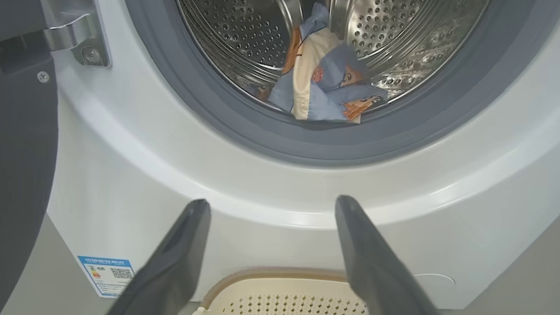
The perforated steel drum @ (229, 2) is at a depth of 48.1cm.
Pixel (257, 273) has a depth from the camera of 38.6cm.
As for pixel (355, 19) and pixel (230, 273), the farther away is pixel (355, 19).
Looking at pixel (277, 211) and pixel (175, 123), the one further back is pixel (277, 211).
